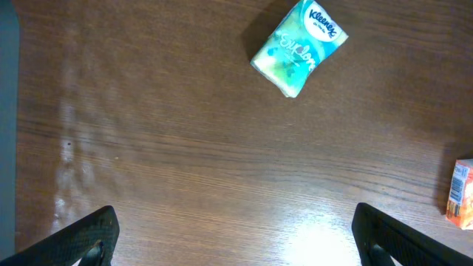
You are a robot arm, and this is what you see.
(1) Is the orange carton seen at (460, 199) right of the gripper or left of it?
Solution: right
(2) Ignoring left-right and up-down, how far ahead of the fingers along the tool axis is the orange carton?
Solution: 5.4 inches
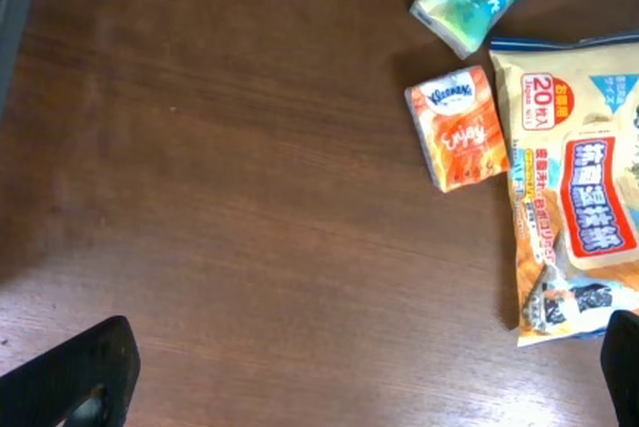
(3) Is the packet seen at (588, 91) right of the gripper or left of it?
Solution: right
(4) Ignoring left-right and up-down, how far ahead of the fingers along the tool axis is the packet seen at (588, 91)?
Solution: 9.4 inches
